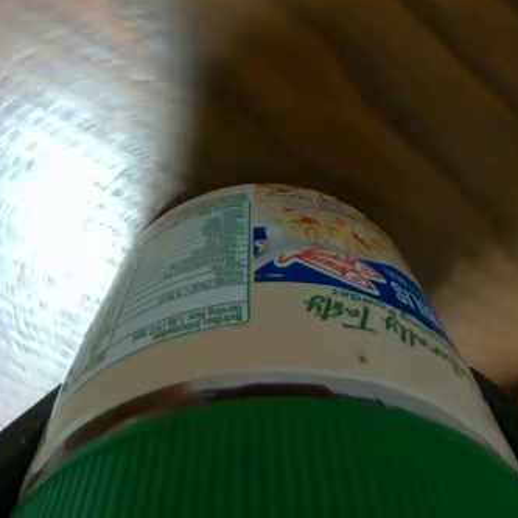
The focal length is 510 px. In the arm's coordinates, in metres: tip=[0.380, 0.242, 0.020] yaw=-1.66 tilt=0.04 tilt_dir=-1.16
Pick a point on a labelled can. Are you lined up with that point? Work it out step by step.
Labelled can: pixel (269, 394)
Going straight down, the gripper lands at: (253, 331)
Gap right in the image ~ 0.001 m
Gap up in the image ~ 0.032 m, ignoring height (the point only appears below the landing spot because of the viewpoint)
Image right, in the arm's axes = (cos(yaw), sin(yaw)) = (cos(-1.66), sin(-1.66)) = (-0.089, -0.996)
Image up, in the arm's axes = (-sin(yaw), cos(yaw)) = (0.996, -0.089)
Move = gap right * image right + gap up * image up = 0.001 * (-0.089, -0.996) + 0.032 * (0.996, -0.089) = (0.032, -0.004) m
Goal = tip + move = (0.380, 0.242) + (0.032, -0.004) = (0.412, 0.238) m
Distance to move = sqrt(0.032**2 + (-0.004)**2) = 0.032 m
Lined up (within 0.02 m)? 0.032 >= 0.02, so no
